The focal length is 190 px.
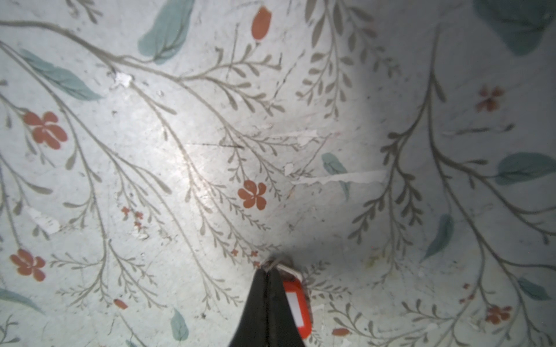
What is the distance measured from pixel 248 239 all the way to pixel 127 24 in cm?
9.4

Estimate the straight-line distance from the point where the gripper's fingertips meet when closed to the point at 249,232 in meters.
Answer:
0.023

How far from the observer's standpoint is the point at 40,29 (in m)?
0.068

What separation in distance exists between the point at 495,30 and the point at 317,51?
0.209 feet

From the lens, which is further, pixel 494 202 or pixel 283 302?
pixel 494 202

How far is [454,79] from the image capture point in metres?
0.075

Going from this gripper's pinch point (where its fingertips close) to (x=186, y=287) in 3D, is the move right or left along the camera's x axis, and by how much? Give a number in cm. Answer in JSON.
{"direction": "left", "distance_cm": 4.4}

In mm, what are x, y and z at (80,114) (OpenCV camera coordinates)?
(-75, -21, 78)

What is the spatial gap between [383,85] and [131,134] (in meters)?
0.103

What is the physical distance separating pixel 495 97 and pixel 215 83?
0.362 feet

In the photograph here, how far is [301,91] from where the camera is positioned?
0.075 m

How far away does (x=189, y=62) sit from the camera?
7.2cm

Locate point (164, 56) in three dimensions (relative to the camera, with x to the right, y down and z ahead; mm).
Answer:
(-38, -39, 71)

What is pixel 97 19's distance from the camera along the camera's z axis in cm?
6.8

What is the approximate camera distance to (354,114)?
7.8 centimetres

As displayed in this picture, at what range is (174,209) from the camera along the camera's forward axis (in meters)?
0.092

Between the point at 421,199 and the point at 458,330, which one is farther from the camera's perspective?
the point at 458,330

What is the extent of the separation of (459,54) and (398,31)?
2.5 cm

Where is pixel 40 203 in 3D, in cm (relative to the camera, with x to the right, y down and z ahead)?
(-10.5, 1.5, 9.0)

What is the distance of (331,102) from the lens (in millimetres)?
77

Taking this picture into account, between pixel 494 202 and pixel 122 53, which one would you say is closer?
pixel 122 53

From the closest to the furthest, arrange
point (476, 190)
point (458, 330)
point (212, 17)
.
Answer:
point (212, 17), point (476, 190), point (458, 330)

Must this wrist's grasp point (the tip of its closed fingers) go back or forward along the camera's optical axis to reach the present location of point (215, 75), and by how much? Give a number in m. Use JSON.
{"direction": "back", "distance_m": 0.021}

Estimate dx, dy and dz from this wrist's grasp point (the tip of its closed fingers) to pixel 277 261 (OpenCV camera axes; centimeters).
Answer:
(0.6, -0.5, 0.8)

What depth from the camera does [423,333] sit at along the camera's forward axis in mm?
121

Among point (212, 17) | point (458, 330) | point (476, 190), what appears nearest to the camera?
point (212, 17)

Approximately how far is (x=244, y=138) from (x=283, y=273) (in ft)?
0.229
